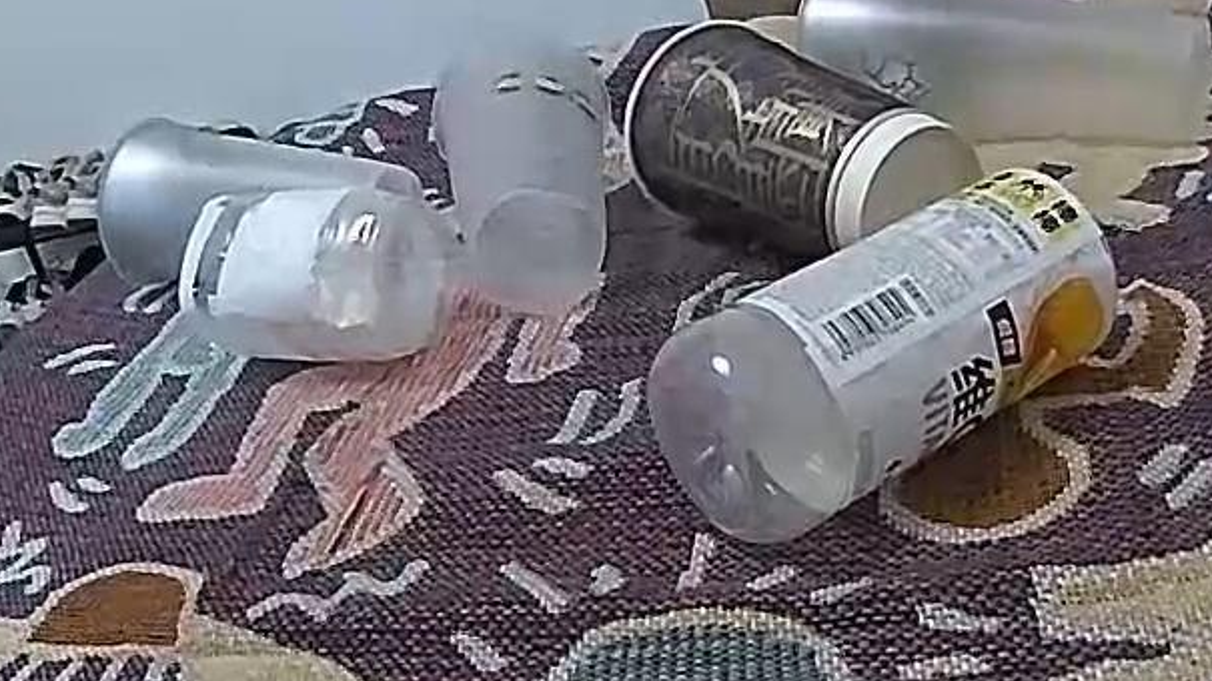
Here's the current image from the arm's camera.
Sliding the frosted cup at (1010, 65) straight sideways in the image until it meets the large bottle at (810, 391), which direction would it travel: right or left? Answer: left
From the camera's view, which way should the large bottle at (810, 391) not be slid if it is meant to get closer to the frosted cup sideways: left or right? Answer: left
Towing the frosted cup and the large bottle at (810, 391) away from the lens together, is the large bottle at (810, 391) the trailing one? Answer: yes
Advising a photographer using on-camera flash on two matching objects: which risks being underexposed, the frosted cup or the large bottle at (810, 391)? Answer: the frosted cup
